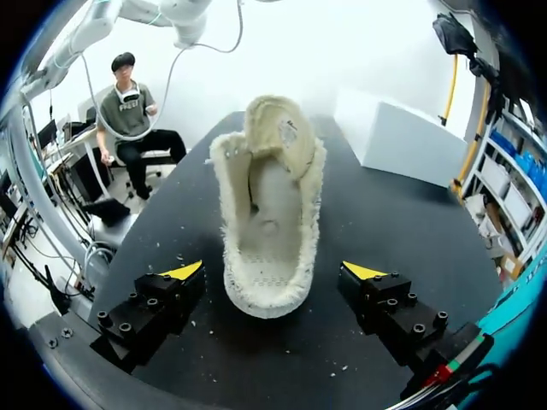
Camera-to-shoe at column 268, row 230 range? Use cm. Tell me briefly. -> 18.9 centimetres.
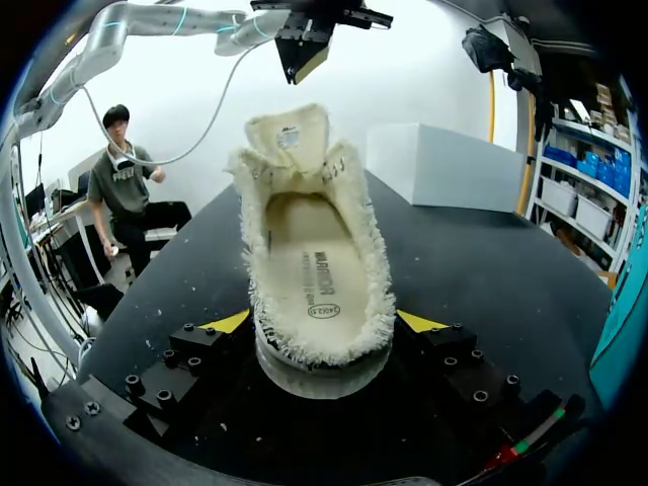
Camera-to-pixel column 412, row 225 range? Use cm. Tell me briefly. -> 27.1 centimetres.
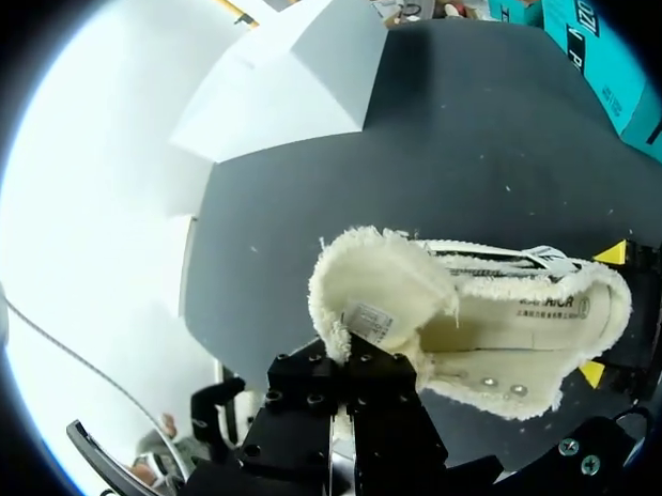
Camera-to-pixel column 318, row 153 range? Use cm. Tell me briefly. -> 28.6 centimetres.
